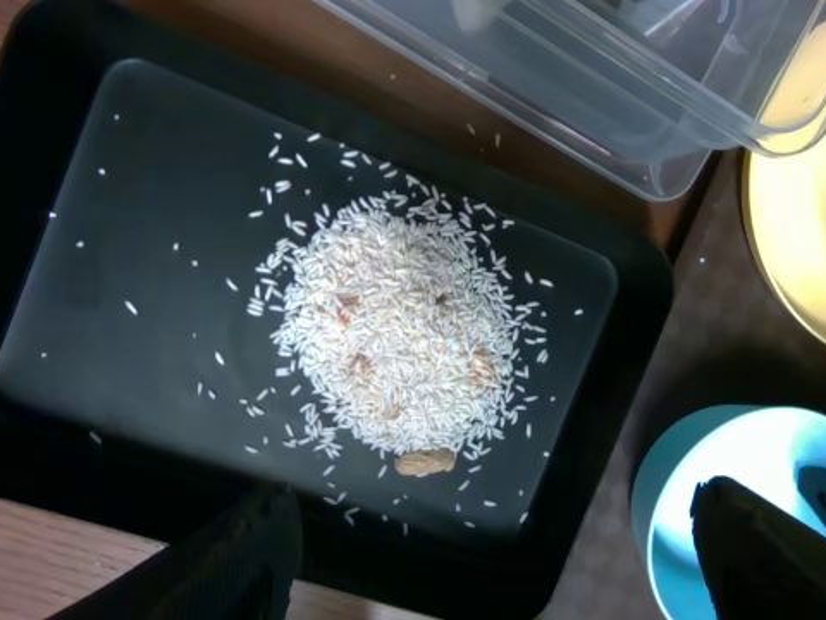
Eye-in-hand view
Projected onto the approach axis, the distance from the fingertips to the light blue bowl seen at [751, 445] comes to 14.2 centimetres.
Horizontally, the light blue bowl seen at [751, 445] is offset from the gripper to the right.
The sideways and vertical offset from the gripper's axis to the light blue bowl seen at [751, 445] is 12.5 centimetres right and 10.4 centimetres down.
